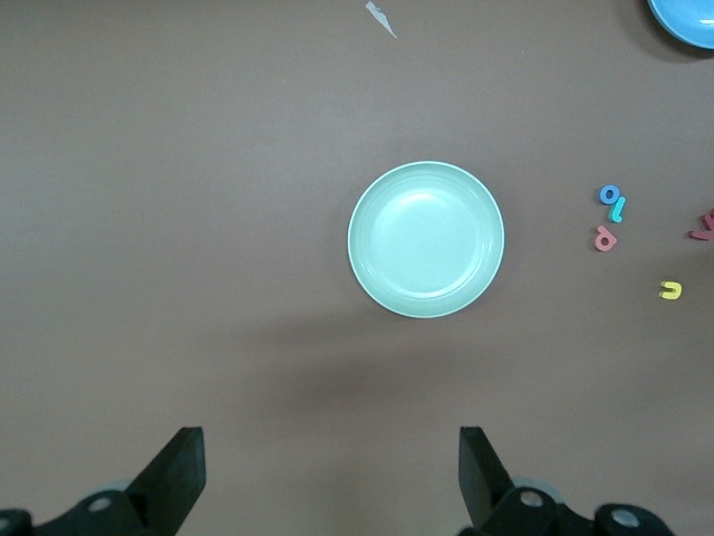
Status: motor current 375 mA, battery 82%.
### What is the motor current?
The motor current is 375 mA.

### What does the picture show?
A robot gripper faces a grey-brown surface holding a mint green plate, part of a blue dish and some small colourful number-like pieces.

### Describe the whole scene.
A mint green plate sits near the middle of a plain grey-brown surface, with two dark gripper fingers at the bottom edge. To the right are small blue, pink, red and yellow pieces shaped like numbers. A blue dish is partly visible in the top right corner, and there is a small pale mark near the top.

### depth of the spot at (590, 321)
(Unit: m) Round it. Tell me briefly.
About 0.58 m.

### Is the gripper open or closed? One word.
Open

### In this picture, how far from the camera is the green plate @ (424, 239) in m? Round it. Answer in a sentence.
I'd estimate 0.56 m.

